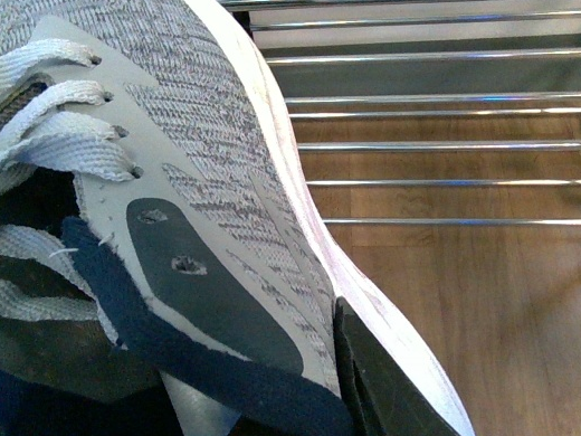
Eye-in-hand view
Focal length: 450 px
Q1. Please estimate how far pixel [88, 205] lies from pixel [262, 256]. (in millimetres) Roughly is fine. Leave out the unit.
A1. 31

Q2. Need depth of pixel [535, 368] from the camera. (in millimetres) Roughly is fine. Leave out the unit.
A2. 530

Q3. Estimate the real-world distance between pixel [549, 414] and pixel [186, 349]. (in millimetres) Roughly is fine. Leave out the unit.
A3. 582

